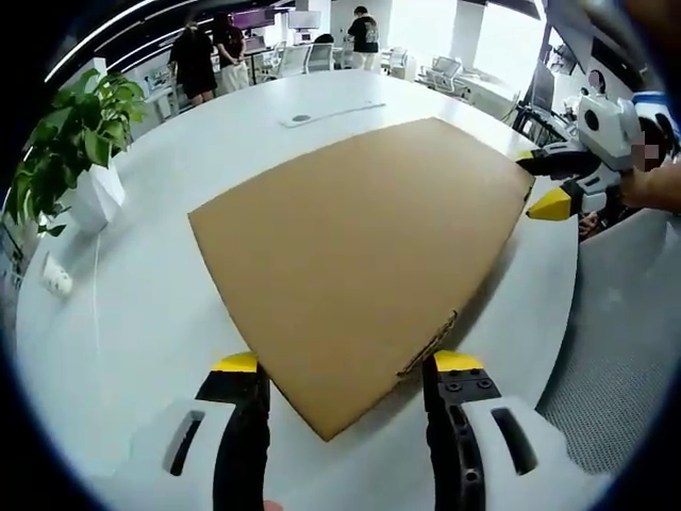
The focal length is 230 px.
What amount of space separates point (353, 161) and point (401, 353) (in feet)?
0.45

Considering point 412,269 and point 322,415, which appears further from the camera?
point 412,269

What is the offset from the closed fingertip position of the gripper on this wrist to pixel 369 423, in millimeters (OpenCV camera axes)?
(19, 79, 12)

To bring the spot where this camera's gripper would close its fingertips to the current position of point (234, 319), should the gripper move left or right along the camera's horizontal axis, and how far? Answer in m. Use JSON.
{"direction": "left", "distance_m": 0.050}

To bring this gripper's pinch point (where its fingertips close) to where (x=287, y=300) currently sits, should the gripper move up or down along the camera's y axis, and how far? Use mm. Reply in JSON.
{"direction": "up", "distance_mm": 29}

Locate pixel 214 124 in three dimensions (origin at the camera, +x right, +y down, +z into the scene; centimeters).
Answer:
(-35.3, -34.1, 44.1)

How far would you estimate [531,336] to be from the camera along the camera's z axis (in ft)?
0.56

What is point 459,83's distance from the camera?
8.421 feet

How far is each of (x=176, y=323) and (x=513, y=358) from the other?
33.9 centimetres

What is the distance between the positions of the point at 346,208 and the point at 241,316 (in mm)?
83

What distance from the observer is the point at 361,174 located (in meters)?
0.15

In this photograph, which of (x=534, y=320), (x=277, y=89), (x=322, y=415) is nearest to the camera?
(x=322, y=415)

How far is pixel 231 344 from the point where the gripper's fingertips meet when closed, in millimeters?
111

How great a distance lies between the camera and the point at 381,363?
0.271ft

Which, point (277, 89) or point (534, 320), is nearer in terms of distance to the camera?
point (534, 320)

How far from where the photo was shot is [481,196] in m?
0.15

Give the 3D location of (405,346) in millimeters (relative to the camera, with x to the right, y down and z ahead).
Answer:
(24, 39, 87)

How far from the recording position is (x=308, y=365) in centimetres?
8.1

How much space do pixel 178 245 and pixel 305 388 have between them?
24.9cm

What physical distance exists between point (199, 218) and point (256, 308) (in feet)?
0.26

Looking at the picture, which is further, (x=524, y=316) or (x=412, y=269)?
(x=524, y=316)

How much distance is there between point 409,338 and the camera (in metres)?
0.09

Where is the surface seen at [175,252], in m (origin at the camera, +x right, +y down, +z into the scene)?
(-0.211, -0.001, 0.214)

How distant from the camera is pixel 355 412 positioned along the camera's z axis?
7.1cm

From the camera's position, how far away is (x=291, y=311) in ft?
0.31

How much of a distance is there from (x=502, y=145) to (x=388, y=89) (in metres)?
0.43

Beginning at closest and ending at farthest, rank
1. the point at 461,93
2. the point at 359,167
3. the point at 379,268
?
the point at 379,268
the point at 359,167
the point at 461,93
